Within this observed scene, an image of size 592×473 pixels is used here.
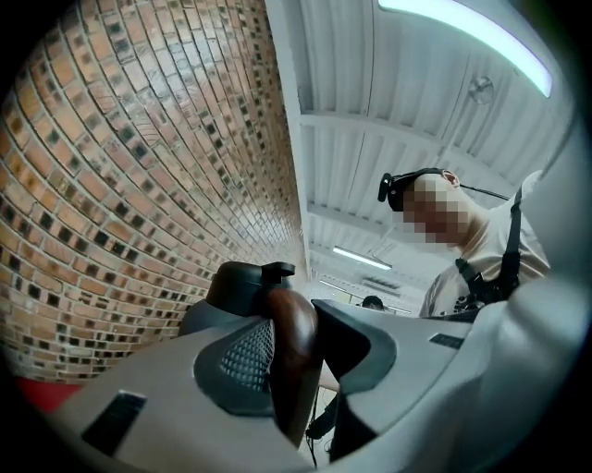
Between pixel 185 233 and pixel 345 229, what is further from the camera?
pixel 345 229

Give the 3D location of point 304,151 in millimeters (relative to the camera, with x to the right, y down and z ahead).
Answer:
(172, -1080, 1711)

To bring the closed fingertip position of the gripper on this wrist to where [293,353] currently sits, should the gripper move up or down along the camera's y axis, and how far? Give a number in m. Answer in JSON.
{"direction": "down", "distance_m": 0.027}

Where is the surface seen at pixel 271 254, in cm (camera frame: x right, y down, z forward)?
(-24.3, 27.3, 163.4)

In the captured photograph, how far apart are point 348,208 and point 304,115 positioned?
5.272 ft

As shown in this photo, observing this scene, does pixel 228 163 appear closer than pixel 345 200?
Yes

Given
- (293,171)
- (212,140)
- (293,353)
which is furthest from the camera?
(293,171)

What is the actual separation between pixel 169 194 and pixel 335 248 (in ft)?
9.189

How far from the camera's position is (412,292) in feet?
12.548

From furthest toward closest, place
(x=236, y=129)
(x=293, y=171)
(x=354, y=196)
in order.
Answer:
(x=354, y=196), (x=293, y=171), (x=236, y=129)

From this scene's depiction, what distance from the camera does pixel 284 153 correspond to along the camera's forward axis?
3.706ft

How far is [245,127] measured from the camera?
0.660m

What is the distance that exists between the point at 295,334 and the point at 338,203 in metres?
2.430

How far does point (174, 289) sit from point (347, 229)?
2.906 meters

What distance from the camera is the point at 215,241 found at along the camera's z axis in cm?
77.0

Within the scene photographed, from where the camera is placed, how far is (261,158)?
0.893m

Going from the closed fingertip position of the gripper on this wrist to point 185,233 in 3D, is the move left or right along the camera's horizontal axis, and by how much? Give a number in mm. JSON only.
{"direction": "left", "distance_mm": 514}

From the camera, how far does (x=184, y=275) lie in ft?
2.027

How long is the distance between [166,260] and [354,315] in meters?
0.756

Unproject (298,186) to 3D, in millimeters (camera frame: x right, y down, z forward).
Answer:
(77, -551, 1638)

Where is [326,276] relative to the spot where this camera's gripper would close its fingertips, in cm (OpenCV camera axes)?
(148.0, 187.1, 557.0)

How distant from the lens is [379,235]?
215.9cm

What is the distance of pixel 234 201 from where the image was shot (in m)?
0.818

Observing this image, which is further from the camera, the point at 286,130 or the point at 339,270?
the point at 339,270

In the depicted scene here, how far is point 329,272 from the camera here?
5445mm

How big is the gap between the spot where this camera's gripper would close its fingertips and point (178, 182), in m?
0.648

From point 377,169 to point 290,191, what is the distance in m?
1.096
